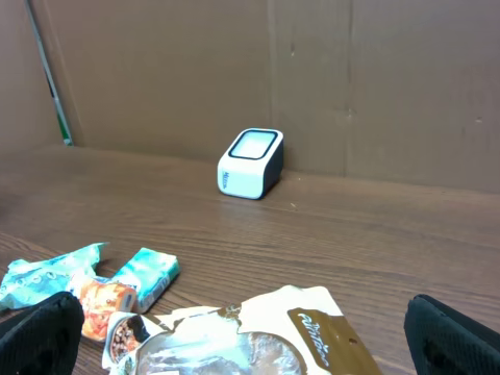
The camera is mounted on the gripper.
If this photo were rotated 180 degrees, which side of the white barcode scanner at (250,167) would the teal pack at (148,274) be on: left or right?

right

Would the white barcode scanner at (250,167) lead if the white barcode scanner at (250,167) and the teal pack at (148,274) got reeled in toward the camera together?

no

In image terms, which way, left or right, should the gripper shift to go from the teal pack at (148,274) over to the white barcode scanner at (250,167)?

right

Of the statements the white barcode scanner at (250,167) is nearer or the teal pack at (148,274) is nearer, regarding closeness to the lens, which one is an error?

the white barcode scanner is nearer

